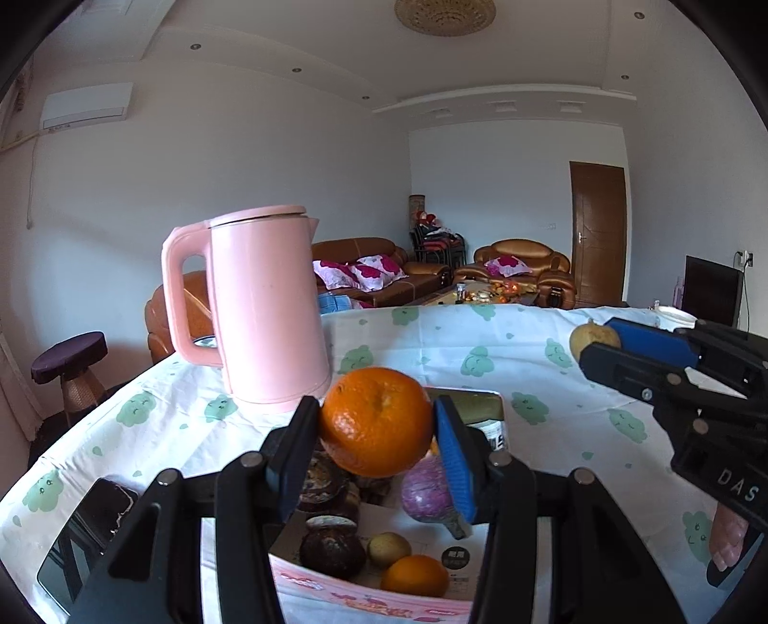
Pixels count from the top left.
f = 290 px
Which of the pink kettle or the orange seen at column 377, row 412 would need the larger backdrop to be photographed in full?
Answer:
the pink kettle
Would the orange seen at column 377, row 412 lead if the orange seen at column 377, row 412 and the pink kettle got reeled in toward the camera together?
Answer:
yes
